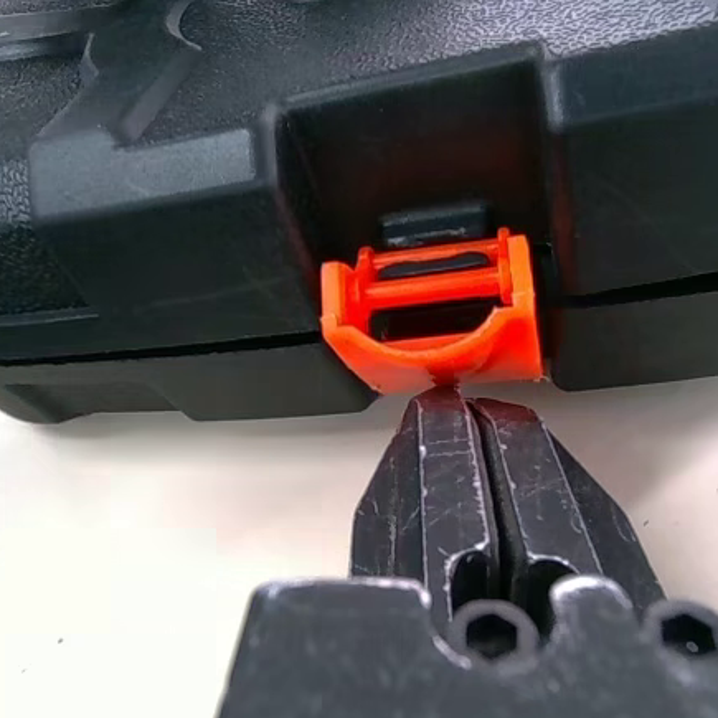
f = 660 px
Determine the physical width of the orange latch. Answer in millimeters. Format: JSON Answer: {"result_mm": 18}
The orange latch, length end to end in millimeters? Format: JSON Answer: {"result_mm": 26}
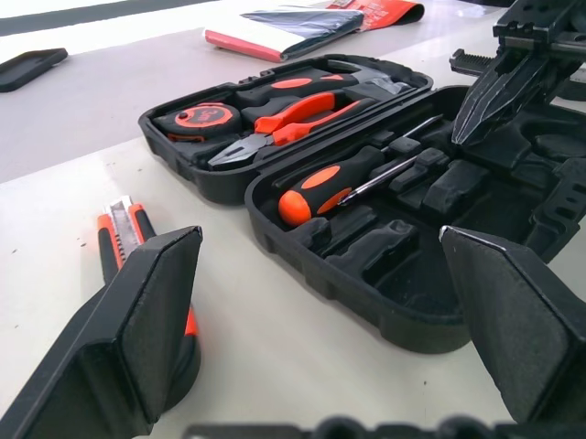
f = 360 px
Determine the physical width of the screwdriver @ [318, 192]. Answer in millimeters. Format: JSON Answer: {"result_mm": 21}
